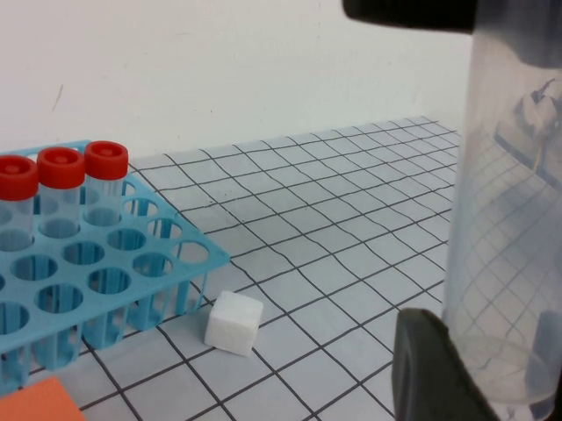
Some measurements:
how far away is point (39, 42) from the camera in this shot Point (39, 42) sits about 49 centimeters away.
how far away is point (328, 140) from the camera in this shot Point (328, 140) sits about 86 centimeters away.
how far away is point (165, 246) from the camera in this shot Point (165, 246) sits about 40 centimeters away.
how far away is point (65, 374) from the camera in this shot Point (65, 374) sits about 34 centimeters away.
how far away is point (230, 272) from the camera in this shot Point (230, 272) sits about 48 centimeters away.
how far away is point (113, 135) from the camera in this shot Point (113, 135) sits about 60 centimeters away.
